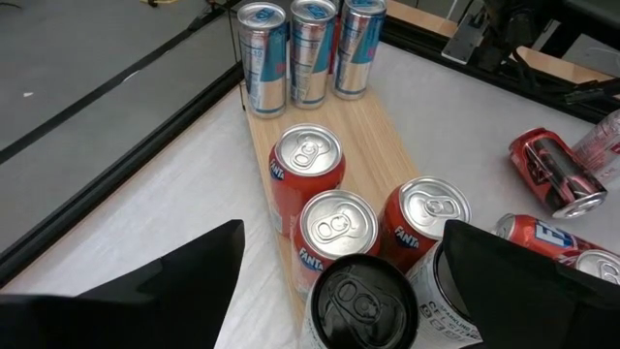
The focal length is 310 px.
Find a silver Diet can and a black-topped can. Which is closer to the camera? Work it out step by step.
Silver Diet can: at (262, 15), depth ≈ 33.7 cm
Black-topped can: at (360, 316), depth ≈ 15.2 cm
Comparison: 15.2 < 33.7
Answer: black-topped can
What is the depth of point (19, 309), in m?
0.04
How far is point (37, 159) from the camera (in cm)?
146.3
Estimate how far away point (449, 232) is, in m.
0.10
